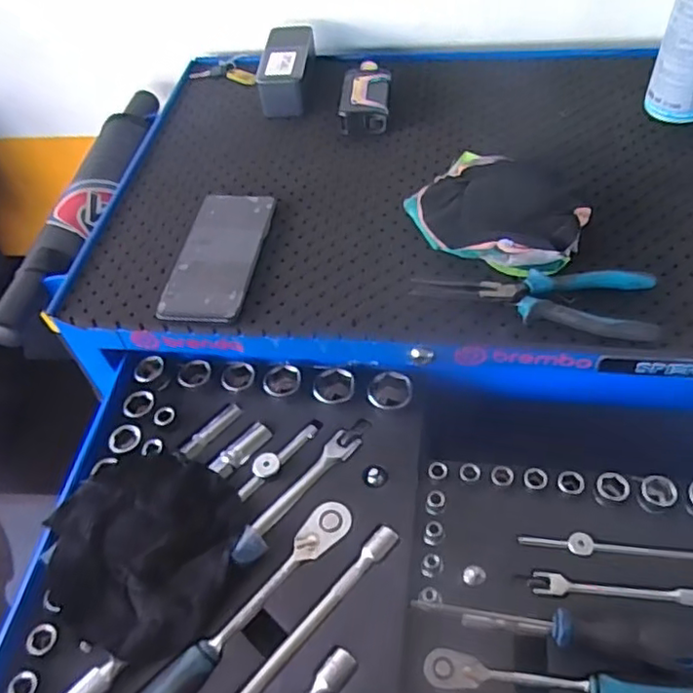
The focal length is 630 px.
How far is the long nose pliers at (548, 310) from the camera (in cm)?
52.6
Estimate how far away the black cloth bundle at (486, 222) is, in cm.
59.2
